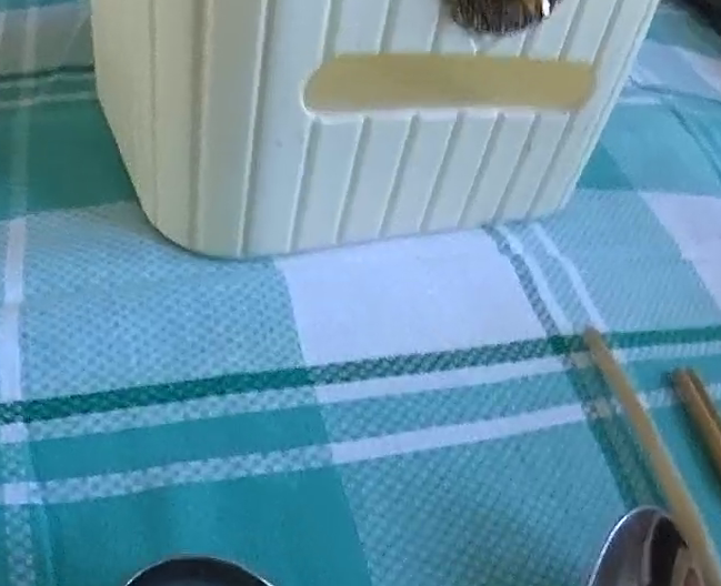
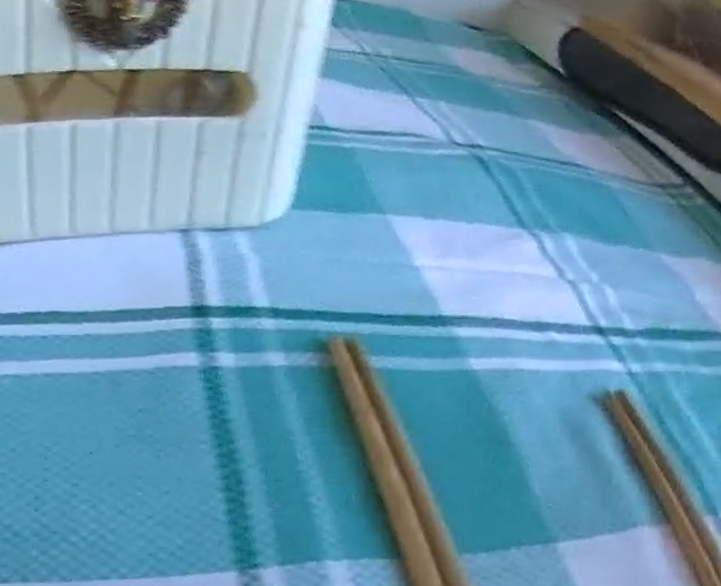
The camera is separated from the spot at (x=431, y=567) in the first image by 14.5 centimeters.
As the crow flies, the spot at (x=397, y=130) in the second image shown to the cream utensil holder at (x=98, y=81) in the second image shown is 22.3 centimeters.
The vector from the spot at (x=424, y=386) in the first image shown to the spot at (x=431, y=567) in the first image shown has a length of 5.0 centimeters.
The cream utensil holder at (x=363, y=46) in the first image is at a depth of 15.7 centimeters.
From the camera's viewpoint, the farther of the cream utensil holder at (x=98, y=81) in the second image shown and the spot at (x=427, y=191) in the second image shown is the spot at (x=427, y=191) in the second image shown.
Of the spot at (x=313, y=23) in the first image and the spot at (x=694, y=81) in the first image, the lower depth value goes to the spot at (x=313, y=23) in the first image.
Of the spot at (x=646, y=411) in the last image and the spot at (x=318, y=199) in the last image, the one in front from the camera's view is the spot at (x=646, y=411) in the last image.
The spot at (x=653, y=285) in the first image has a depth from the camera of 23.7 centimeters.
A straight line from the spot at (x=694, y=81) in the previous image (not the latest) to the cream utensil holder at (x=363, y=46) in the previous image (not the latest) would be 35.0 centimeters long.
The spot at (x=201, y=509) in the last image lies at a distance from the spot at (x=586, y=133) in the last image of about 46.7 centimeters.
